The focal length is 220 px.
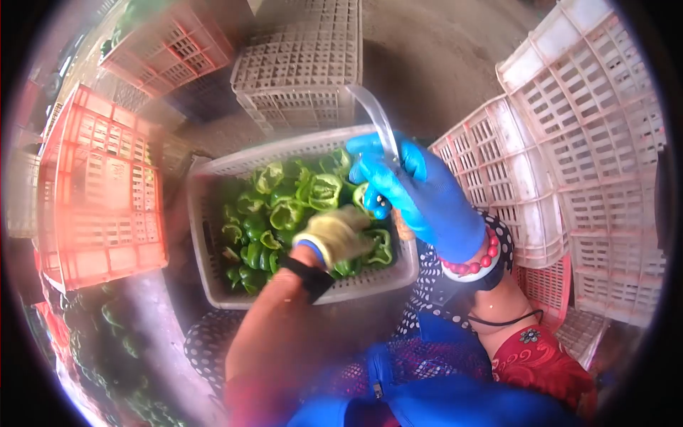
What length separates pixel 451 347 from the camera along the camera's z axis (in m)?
0.22

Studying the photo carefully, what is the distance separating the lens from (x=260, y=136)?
741 millimetres

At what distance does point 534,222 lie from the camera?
0.24 m

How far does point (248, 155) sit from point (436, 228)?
1.403 feet

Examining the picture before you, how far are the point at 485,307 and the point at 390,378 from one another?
14.6 cm

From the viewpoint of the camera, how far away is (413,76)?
770mm

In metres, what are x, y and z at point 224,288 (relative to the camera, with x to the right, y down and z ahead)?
(-0.295, 0.227, 0.471)

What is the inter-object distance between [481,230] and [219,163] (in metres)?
0.52

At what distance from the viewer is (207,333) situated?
0.29m

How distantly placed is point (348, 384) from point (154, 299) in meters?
0.49

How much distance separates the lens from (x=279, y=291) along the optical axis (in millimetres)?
290

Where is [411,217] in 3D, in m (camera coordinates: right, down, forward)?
(0.057, 0.014, 0.168)

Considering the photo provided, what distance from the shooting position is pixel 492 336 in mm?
212

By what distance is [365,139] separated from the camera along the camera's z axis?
8.29 inches

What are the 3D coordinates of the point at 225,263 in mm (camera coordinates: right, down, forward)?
(-296, 164, 495)

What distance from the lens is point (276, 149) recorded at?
17.97 inches
